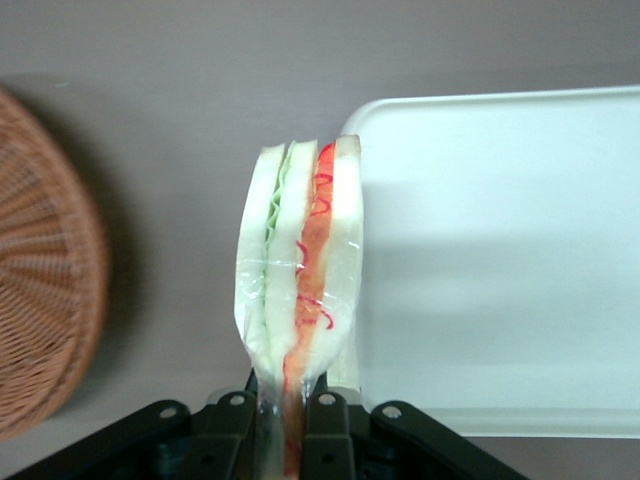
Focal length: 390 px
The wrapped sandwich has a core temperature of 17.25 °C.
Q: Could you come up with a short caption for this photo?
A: A robotic gripper holds a wrapped sandwich above a table.
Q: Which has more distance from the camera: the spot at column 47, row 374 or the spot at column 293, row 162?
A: The spot at column 47, row 374
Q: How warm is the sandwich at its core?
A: The sandwich's core temperature is 17.25 °C.
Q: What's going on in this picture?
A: A black gripper is holding a sandwich in clear wrapping, with a round woven basket on the left and a pale rectangular tray on the right.
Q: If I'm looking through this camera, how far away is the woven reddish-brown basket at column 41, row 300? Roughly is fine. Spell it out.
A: Three hundred twenty millimetres
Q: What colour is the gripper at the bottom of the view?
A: Black
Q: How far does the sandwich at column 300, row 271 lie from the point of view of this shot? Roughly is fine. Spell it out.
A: One hundred forty-two millimetres
